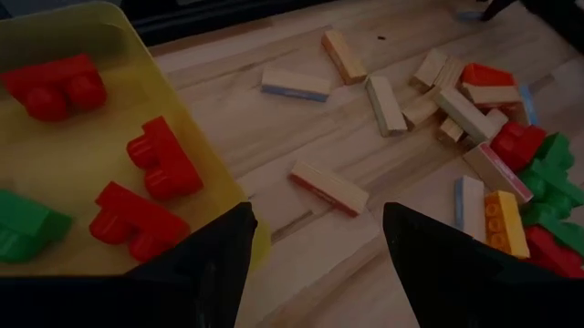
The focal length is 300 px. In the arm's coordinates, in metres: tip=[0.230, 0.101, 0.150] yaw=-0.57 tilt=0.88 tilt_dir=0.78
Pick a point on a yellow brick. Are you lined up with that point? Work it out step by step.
Yellow brick: pixel (505, 233)
Where the gripper would land if lowered straight down: (257, 278)
Offset right in the image ≈ 0.225 m
Offset up in the image ≈ 0.041 m
Image right, in the arm's axes = (cos(yaw), sin(yaw)) = (cos(-0.57), sin(-0.57)) = (0.842, -0.540)
Image up, in the arm's axes = (-sin(yaw), cos(yaw)) = (0.540, 0.842)
Move = offset right * image right + offset up * image up = 0.225 * (0.842, -0.540) + 0.041 * (0.540, 0.842) = (0.212, -0.087) m
Target = tip + move = (0.230, 0.101) + (0.212, -0.087) = (0.442, 0.014) m
Distance to move = sqrt(0.212^2 + (-0.087)^2) = 0.229 m
Lined up (within 0.02 m)? 0.229 >= 0.02, so no
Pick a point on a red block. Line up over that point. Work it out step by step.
Red block: pixel (157, 154)
Where the gripper would land if lowered straight down: (257, 278)
Offset right in the image ≈ -0.092 m
Offset up in the image ≈ 0.086 m
Image right, in the arm's axes = (cos(yaw), sin(yaw)) = (cos(-0.57), sin(-0.57)) = (0.842, -0.540)
Image up, in the arm's axes = (-sin(yaw), cos(yaw)) = (0.540, 0.842)
Move = offset right * image right + offset up * image up = -0.092 * (0.842, -0.540) + 0.086 * (0.540, 0.842) = (-0.031, 0.122) m
Target = tip + move = (0.230, 0.101) + (-0.031, 0.122) = (0.199, 0.223) m
Distance to move = sqrt((-0.031)^2 + 0.122^2) = 0.126 m
Lined up already (within 0.02 m)? 0.126 >= 0.02, so no
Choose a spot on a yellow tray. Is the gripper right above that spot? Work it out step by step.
Yellow tray: pixel (64, 158)
Where the gripper would land if lowered straight down: (257, 278)
Offset right in the image ≈ -0.171 m
Offset up in the image ≈ 0.089 m
Image right, in the arm's axes = (cos(yaw), sin(yaw)) = (cos(-0.57), sin(-0.57)) = (0.842, -0.540)
Image up, in the arm's axes = (-sin(yaw), cos(yaw)) = (0.540, 0.842)
Move = offset right * image right + offset up * image up = -0.171 * (0.842, -0.540) + 0.089 * (0.540, 0.842) = (-0.096, 0.167) m
Target = tip + move = (0.230, 0.101) + (-0.096, 0.167) = (0.134, 0.268) m
Distance to move = sqrt((-0.096)^2 + 0.167^2) = 0.193 m
Lined up (within 0.02 m)? 0.193 >= 0.02, so no
